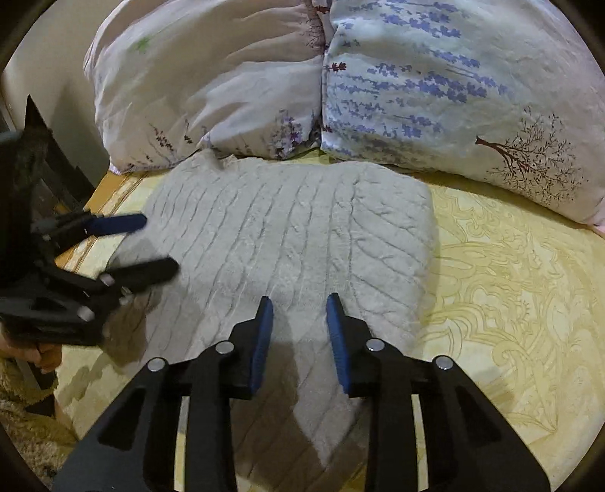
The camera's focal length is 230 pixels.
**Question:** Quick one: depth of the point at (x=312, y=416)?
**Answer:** 81 millimetres

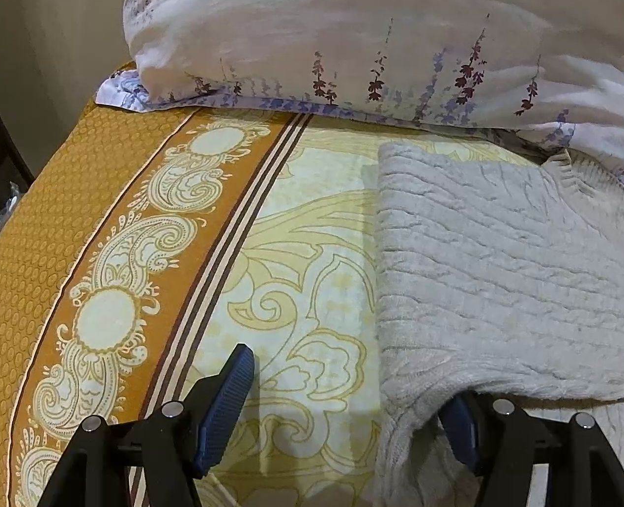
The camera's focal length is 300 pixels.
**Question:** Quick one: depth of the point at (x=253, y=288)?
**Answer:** 138 millimetres

